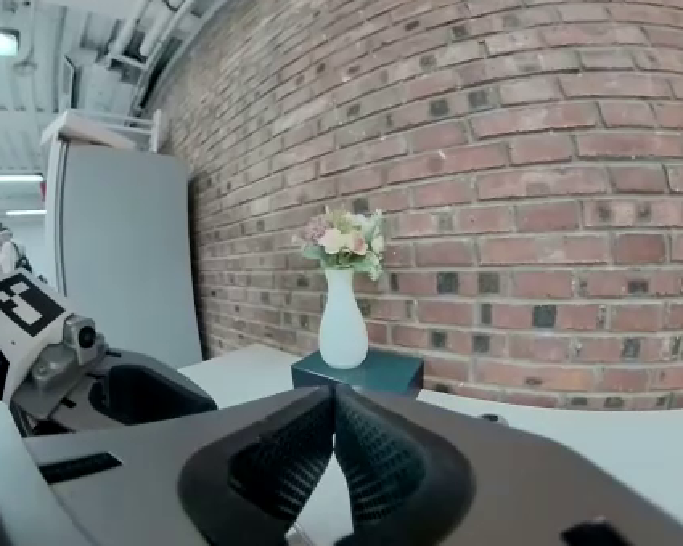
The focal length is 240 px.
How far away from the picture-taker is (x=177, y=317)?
0.93 meters

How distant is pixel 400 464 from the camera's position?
0.210 feet

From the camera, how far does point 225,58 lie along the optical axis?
850 mm

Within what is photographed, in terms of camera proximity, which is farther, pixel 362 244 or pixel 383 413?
pixel 362 244

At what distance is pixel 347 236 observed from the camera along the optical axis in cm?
41.9

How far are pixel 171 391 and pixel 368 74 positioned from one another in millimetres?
718

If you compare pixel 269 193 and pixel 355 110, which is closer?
pixel 355 110

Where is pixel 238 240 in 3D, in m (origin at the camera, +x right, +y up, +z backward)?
(-0.385, 0.122, -0.857)

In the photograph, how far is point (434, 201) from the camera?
0.46 meters

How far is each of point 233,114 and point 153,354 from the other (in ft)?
3.44

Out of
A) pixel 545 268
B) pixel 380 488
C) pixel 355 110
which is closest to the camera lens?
pixel 380 488

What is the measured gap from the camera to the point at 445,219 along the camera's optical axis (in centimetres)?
45.7

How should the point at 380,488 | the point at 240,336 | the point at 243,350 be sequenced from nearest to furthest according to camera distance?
1. the point at 380,488
2. the point at 243,350
3. the point at 240,336

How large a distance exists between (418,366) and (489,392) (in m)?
0.16

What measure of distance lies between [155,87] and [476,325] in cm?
288.4

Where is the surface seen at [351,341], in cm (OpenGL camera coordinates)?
(2.0, -13.9, -48.3)

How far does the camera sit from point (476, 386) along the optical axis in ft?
1.48

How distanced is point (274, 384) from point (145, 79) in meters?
2.53

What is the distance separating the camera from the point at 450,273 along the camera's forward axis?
463mm

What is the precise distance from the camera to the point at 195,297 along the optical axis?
113.5 cm

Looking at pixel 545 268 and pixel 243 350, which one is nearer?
pixel 545 268

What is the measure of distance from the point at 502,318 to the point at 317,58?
0.84 m

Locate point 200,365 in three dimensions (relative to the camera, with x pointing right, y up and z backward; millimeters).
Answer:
(-433, -288, -657)
